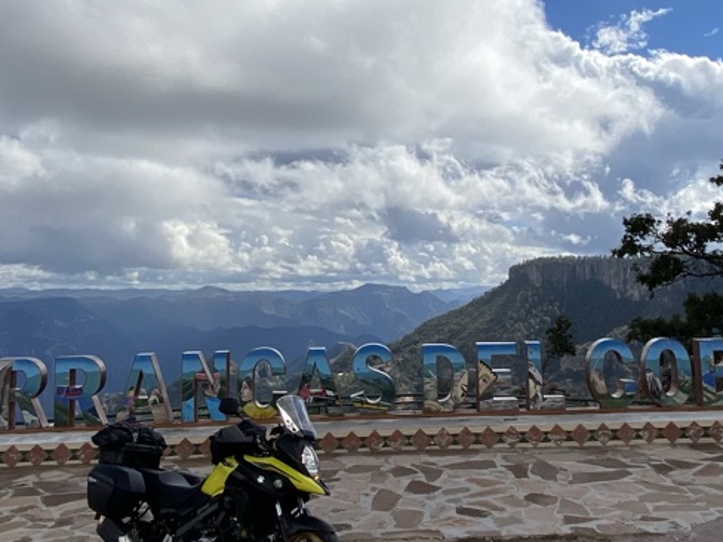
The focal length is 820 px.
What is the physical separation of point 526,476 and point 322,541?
4677 mm

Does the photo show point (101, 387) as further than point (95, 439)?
Yes

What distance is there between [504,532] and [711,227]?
61.5 ft

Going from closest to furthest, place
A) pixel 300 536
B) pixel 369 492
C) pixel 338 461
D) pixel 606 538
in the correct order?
1. pixel 300 536
2. pixel 606 538
3. pixel 369 492
4. pixel 338 461

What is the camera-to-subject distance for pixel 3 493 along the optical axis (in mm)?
9028

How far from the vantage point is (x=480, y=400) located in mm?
11778

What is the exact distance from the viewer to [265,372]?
476 inches

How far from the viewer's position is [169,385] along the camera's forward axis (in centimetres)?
1299

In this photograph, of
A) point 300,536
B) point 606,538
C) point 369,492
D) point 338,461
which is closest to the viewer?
point 300,536

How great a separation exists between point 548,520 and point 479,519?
23.8 inches

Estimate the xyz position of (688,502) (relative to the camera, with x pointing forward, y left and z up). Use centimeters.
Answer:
(777, -311, -218)

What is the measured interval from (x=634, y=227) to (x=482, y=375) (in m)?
13.2

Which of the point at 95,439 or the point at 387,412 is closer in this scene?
the point at 95,439

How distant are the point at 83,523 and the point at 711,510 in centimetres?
563

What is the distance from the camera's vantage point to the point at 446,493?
27.4ft

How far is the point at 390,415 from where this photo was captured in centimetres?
1153

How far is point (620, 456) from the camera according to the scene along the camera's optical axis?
985 centimetres

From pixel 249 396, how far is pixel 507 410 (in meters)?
3.61

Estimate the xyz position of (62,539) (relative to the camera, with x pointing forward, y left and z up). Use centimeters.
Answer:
(695, 238, -215)

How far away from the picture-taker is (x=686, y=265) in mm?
23572

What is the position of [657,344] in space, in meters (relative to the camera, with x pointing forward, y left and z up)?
(11.71, -4.30, -1.05)

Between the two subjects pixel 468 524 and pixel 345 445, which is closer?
pixel 468 524

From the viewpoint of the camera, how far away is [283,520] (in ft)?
16.9
